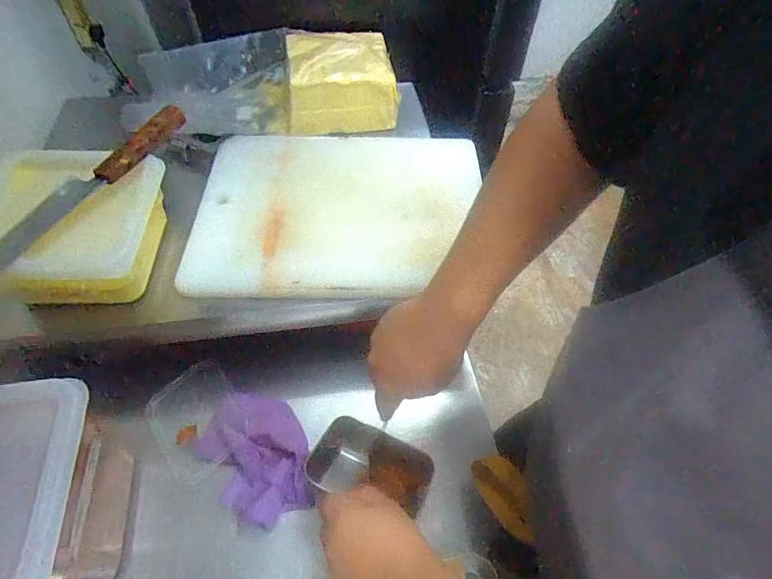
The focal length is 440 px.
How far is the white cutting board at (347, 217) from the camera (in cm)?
61.2
